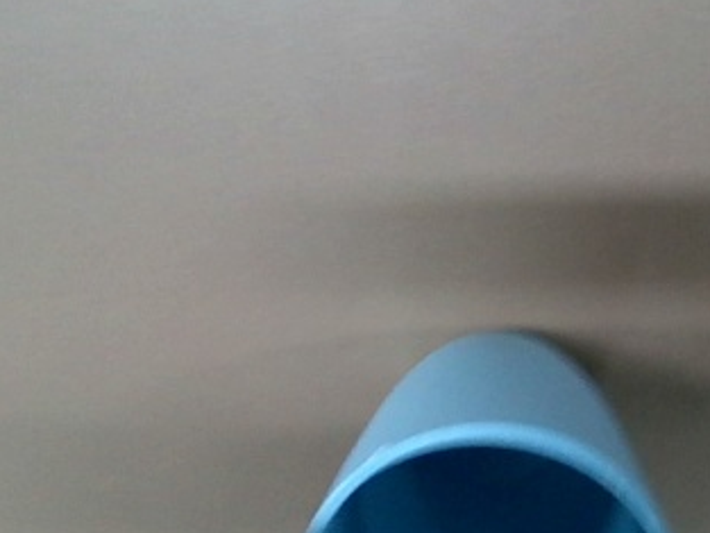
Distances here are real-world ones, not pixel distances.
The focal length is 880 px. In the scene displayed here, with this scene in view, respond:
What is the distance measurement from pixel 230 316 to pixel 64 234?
2.33 inches

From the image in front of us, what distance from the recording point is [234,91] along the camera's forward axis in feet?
0.89

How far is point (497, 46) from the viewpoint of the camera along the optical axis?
256 mm

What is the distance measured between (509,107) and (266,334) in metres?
0.11

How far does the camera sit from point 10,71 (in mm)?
282

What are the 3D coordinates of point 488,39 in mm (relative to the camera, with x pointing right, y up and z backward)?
(39, 66, -255)

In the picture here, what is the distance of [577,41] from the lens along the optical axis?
0.824ft

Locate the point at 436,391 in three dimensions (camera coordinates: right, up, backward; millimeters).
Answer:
(20, -30, -214)

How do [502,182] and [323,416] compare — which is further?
[323,416]

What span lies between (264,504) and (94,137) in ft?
0.44

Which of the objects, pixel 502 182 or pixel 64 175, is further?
pixel 64 175

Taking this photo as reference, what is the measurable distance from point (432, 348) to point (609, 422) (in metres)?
0.08

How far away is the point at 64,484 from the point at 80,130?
125mm

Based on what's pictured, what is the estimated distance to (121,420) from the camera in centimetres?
30.8

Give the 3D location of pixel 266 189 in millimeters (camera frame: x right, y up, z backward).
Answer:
(-27, 24, -278)

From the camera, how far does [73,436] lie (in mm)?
312

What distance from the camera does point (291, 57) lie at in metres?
0.27

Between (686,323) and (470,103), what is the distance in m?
0.10

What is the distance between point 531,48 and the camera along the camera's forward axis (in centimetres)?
25.4

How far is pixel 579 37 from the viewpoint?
0.25 metres

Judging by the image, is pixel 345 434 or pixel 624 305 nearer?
pixel 624 305
